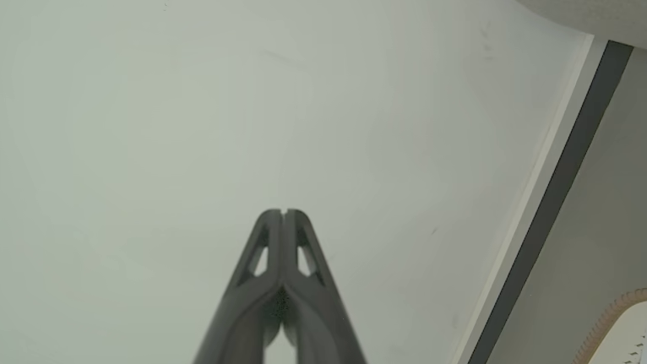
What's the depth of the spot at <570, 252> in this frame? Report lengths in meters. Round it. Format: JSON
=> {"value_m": 0.67}
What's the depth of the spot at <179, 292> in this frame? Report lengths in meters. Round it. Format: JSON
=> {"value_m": 0.67}
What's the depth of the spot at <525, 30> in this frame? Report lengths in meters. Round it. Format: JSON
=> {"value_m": 0.56}
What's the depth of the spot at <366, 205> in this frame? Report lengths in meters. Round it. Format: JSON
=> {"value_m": 0.64}
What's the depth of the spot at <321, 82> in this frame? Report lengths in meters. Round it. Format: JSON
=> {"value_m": 0.55}
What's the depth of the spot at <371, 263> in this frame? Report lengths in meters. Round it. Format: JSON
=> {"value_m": 0.69}
